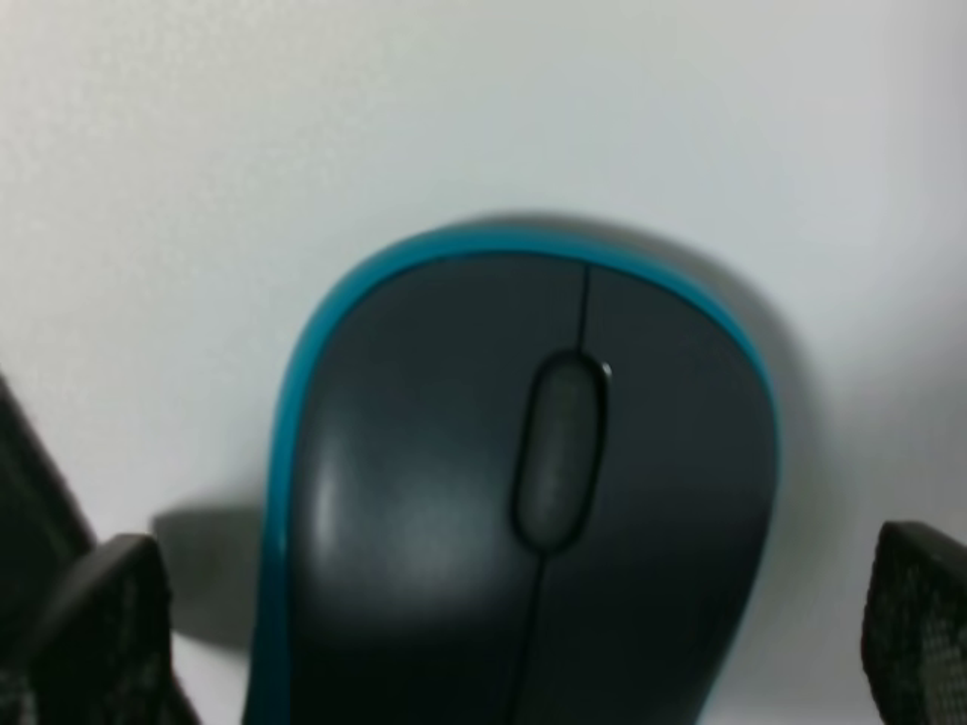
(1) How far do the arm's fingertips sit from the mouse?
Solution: 3.3 cm.
